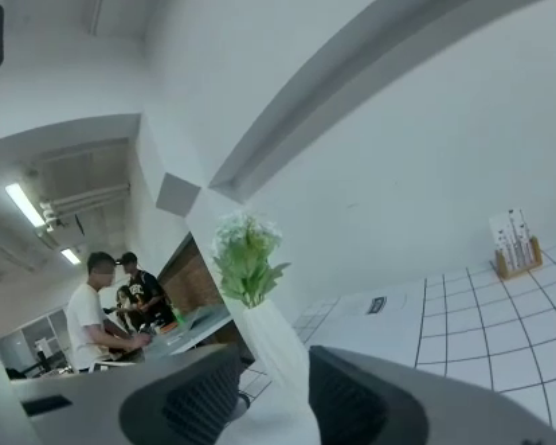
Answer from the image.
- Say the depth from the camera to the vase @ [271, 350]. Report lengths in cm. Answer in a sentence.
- From the lens, the vase @ [271, 350] is about 25 centimeters away.
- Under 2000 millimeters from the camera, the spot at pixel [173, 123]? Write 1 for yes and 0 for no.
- 1
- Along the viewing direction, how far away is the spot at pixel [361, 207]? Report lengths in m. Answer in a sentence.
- The camera is separated from the spot at pixel [361, 207] by 0.70 meters.
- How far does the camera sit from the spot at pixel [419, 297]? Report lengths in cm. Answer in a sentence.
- The z-distance from the camera to the spot at pixel [419, 297] is 43 centimeters.
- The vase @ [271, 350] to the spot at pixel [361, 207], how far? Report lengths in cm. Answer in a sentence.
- Measured point to point, the vase @ [271, 350] and the spot at pixel [361, 207] are 59 centimeters apart.
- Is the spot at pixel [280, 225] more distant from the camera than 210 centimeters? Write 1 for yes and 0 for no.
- 0
